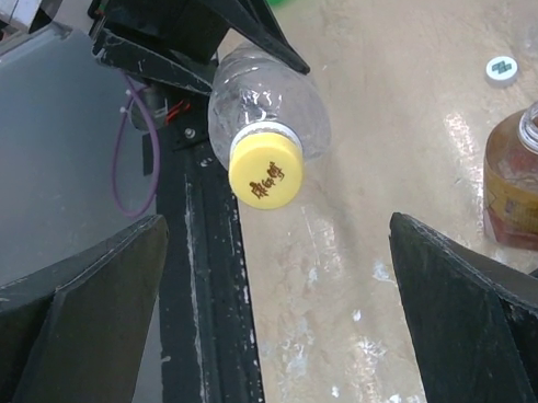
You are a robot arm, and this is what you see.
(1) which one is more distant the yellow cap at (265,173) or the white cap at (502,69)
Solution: The white cap
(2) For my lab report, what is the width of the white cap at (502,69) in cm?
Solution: 2.7 cm
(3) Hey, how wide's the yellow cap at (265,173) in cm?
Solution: 2.8 cm
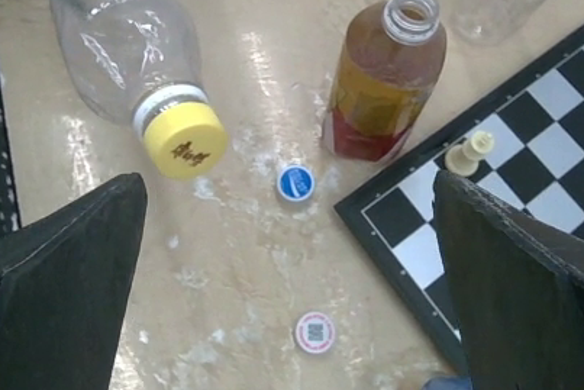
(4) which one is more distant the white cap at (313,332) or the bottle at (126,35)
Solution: The white cap
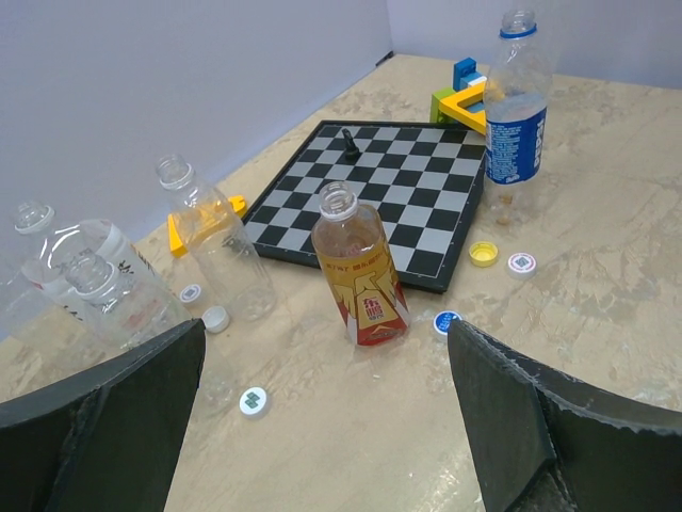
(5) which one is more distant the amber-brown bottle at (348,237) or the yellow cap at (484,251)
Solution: The yellow cap
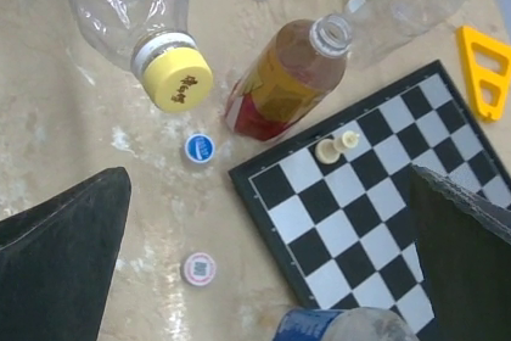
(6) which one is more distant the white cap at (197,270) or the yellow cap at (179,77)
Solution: The white cap
